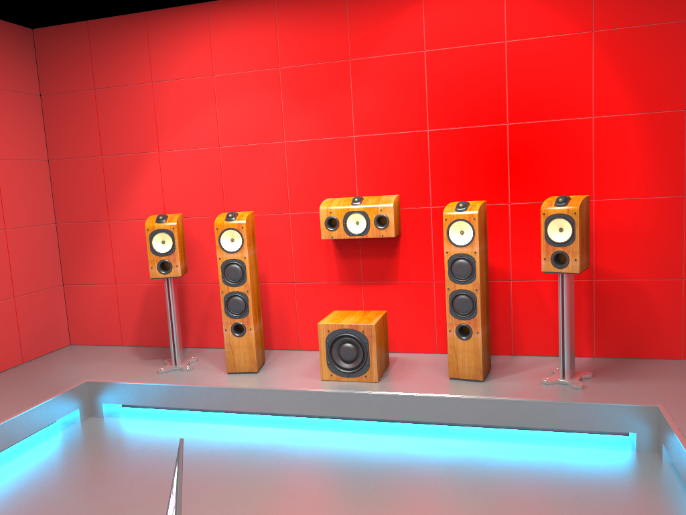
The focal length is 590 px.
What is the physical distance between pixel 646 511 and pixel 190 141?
357 centimetres

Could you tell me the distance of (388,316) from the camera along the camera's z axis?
4.12 meters

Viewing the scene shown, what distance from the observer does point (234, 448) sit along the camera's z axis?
3.34m

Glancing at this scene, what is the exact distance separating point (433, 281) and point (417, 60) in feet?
4.73

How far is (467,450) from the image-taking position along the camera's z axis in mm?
3155

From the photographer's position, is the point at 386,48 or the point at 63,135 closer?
the point at 386,48

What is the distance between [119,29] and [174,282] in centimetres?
194

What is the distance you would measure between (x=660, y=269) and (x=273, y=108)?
2.70 metres

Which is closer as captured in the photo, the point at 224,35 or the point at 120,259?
the point at 224,35

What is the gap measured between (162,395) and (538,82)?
305 cm

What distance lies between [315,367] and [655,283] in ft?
7.15

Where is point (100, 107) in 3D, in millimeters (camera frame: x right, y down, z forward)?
(-1841, -1135, 4504)

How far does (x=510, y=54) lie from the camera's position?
367 centimetres

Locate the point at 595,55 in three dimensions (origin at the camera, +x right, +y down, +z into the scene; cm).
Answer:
(150, -120, 354)

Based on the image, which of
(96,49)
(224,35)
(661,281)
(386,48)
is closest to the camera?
(661,281)

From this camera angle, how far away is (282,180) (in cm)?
419

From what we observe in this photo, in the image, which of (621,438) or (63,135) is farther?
(63,135)

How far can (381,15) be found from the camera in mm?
3847

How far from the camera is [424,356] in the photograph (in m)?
4.02

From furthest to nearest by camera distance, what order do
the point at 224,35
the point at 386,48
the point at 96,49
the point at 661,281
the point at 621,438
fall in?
1. the point at 96,49
2. the point at 224,35
3. the point at 386,48
4. the point at 661,281
5. the point at 621,438

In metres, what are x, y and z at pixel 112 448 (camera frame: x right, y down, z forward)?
(-1.34, 1.11, 3.44)

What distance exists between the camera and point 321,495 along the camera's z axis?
2.79m

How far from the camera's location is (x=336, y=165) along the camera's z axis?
13.3 ft
